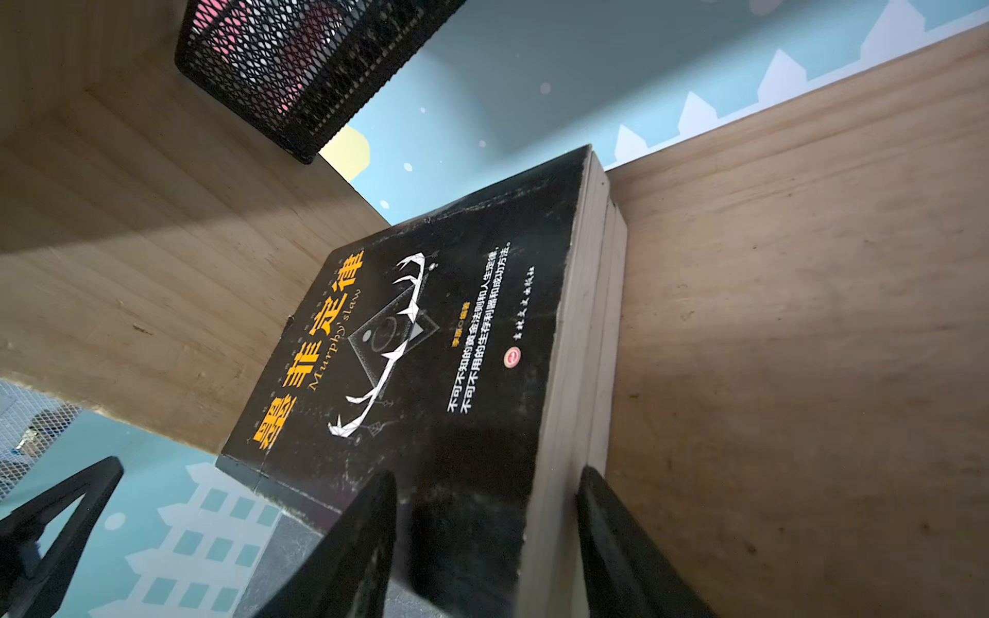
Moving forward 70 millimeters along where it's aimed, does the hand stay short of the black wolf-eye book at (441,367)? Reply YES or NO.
NO
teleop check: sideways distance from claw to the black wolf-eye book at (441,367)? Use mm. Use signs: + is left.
+14
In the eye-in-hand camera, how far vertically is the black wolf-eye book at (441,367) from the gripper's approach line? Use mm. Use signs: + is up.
+12
